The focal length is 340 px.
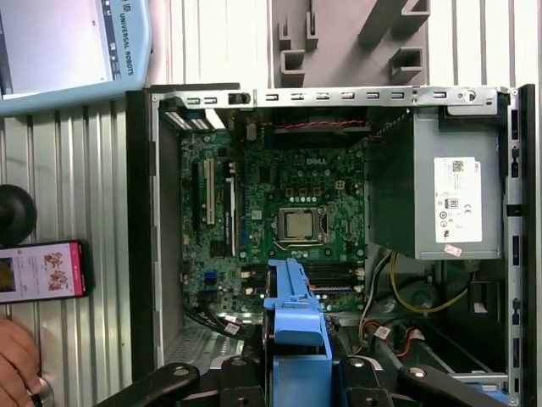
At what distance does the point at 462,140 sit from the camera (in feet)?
1.004

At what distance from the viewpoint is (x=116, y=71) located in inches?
17.02

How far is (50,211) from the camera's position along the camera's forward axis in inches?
18.46

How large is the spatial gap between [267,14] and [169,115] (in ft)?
0.742

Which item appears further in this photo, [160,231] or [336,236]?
[336,236]

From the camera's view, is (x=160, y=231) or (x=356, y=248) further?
(x=356, y=248)

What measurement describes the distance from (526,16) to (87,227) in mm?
676

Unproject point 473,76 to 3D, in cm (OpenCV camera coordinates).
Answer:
(28.3, -18.2, 46.1)

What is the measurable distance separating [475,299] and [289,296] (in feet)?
0.790

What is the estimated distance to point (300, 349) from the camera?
0.415 ft

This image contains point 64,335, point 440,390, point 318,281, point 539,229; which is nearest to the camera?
point 440,390

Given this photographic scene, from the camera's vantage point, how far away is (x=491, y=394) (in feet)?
0.982

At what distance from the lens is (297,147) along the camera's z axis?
38.7 centimetres

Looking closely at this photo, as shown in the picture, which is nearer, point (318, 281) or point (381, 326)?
point (381, 326)

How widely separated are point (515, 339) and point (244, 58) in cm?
44.4

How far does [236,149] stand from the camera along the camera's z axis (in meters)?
0.402

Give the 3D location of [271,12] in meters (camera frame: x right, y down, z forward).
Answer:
(0.002, -0.268, 0.456)

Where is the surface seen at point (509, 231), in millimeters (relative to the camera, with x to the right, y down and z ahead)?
(214, 21, 297)

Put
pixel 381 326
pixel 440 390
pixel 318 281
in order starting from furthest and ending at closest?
pixel 318 281 → pixel 381 326 → pixel 440 390

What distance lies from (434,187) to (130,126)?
0.916ft

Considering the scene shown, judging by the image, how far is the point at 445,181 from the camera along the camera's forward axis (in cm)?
30.7

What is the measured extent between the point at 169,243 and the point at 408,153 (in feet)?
0.930

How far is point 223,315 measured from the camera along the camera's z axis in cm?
44.9
